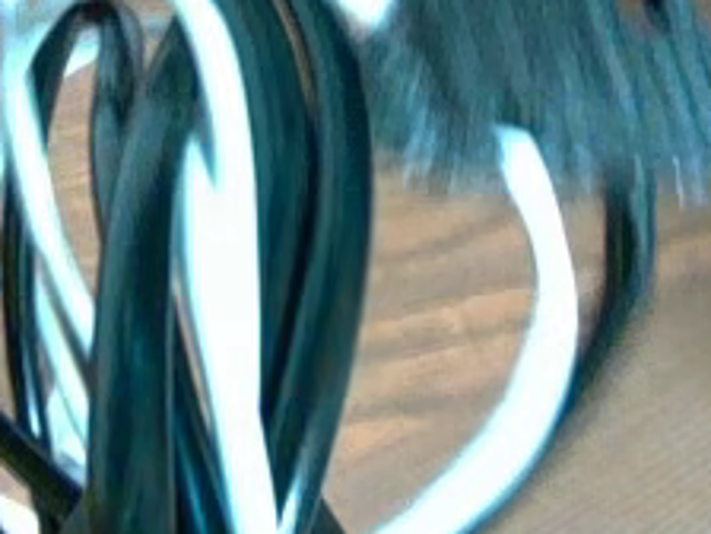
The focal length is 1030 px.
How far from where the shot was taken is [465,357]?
370 mm

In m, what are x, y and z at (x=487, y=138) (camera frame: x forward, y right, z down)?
(0.085, 0.010, -0.010)

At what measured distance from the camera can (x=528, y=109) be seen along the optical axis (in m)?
0.082

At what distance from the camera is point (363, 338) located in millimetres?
353

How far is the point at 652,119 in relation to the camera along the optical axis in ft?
0.265

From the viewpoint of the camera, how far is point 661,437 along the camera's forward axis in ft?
1.316

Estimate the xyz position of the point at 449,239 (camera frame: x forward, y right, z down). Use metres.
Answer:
(0.382, 0.032, -0.010)

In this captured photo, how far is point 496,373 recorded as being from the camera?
0.375 meters

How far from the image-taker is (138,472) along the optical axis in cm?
7.6

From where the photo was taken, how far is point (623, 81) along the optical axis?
0.081m

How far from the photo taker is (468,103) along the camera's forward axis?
0.083 m
